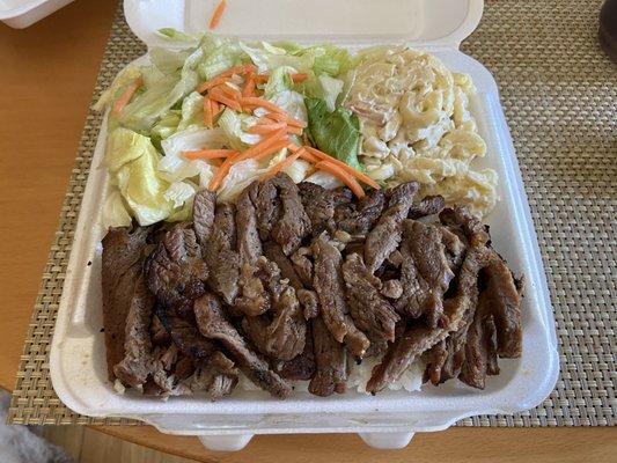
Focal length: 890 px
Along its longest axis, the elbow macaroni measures 11 cm.
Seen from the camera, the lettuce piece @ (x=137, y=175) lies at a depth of 46 cm.
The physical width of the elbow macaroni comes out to 7 cm.
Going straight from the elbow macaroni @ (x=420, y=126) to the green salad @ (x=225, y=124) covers 11 cm.
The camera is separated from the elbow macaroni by 49 cm.
